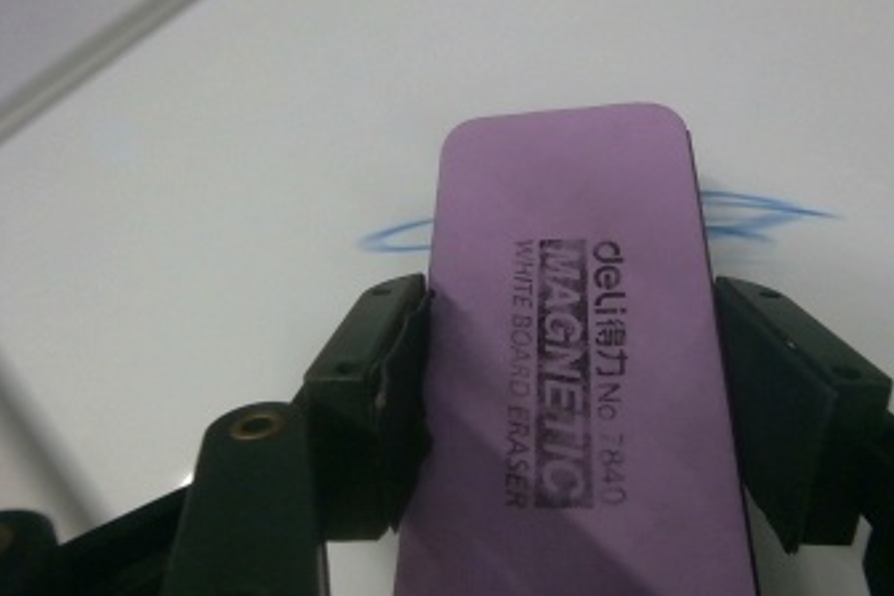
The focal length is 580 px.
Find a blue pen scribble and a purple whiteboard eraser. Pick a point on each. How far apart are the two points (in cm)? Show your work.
Blue pen scribble: at (743, 216), depth ≈ 13.5 cm
Purple whiteboard eraser: at (576, 512), depth ≈ 7.5 cm
Offset across the image ≈ 6.5 cm
Depth offset = 13.5 - 7.5 = 6.0 cm
Distance = sqrt(offset across the image^2 + depth offset^2) = sqrt(6.5^2 + 6.0^2) = 8.8 cm
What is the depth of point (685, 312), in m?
0.09
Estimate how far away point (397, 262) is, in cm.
14.3
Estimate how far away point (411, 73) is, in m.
0.17
